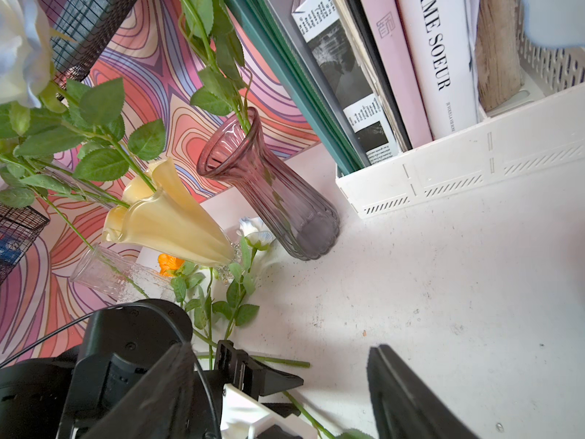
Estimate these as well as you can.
1. nearer the camera? the point at (285, 196) or the point at (524, 327)
a: the point at (285, 196) b: the point at (524, 327)
b: the point at (524, 327)
2. I'm trying to figure out if the point at (233, 137) or the point at (406, 343) is closer to the camera. Which?
a: the point at (233, 137) b: the point at (406, 343)
b: the point at (406, 343)
3. Need the farther of the point at (555, 385) and the point at (446, 111) from the camera.
a: the point at (446, 111) b: the point at (555, 385)
a: the point at (446, 111)
